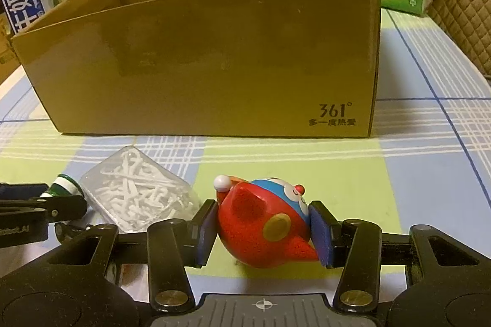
Input: Which of these is longer in real life, the toy or the cardboard box at <260, 39>?
Output: cardboard box
Input: compared to the cardboard box at <260, 39>, is the toy farther from or closer to the camera?
Output: closer
Input: Looking at the picture, is the toy down or up from the cardboard box at <260, 39>? Just say which.
Output: down
